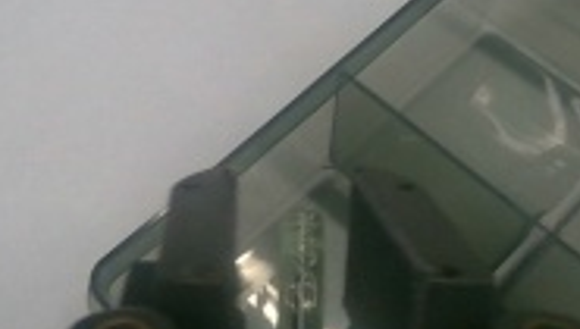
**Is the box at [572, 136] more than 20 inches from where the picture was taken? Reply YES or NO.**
NO.

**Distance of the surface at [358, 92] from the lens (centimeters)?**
13.6

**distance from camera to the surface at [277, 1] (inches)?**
7.9

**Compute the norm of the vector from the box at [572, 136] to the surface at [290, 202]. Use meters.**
0.074

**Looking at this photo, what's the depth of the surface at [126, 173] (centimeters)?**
17.2

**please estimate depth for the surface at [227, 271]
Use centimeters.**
7.8

